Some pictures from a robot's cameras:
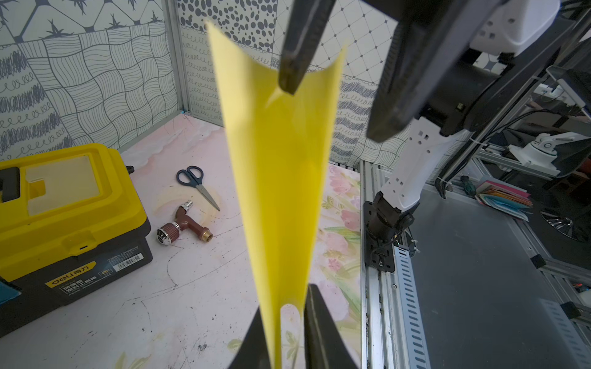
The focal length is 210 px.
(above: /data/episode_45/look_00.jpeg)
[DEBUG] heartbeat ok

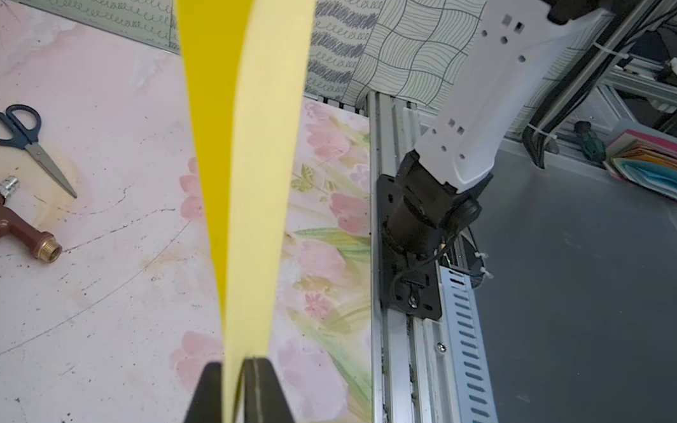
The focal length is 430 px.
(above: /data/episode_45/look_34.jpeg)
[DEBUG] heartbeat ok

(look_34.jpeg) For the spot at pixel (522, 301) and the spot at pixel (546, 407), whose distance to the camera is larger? spot at pixel (522, 301)
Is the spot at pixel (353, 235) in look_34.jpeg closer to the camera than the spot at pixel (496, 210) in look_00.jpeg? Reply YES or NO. YES
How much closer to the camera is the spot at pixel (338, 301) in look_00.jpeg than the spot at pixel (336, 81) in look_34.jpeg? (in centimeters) 38.2
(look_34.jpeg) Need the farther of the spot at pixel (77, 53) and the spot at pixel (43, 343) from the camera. spot at pixel (77, 53)
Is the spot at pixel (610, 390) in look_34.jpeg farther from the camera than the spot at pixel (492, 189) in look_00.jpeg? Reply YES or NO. NO
